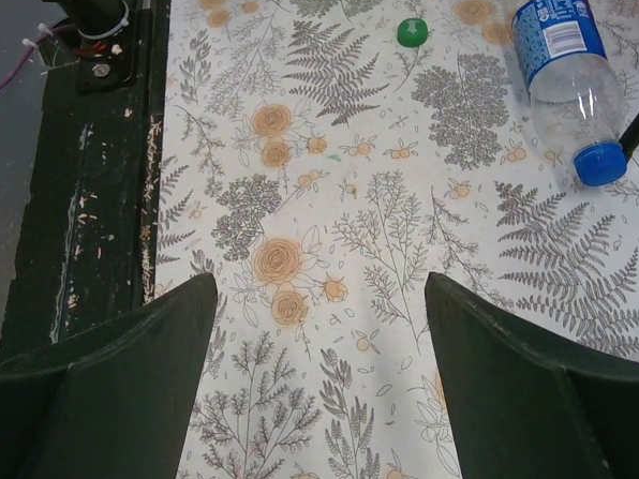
To slide the green cap at pixel <413, 31> until it touches the blue cap at pixel <600, 161>, which way, right or left, must the green cap at pixel <413, 31> be pushed as seen in the image?
[A] left
[B] right

[B] right

Two claims: the blue cap at pixel <600, 161> is to the left of the green cap at pixel <413, 31>, or the blue cap at pixel <600, 161> is to the right of the green cap at pixel <413, 31>, from the camera's view. Which direction appears in the false claim: left or right?
[A] right
[B] left

[B] left

Which image half, left or right, should the arm drop a lid in so it shares a side with the bottle at pixel <575, 91>?
[A] left
[B] right

[B] right

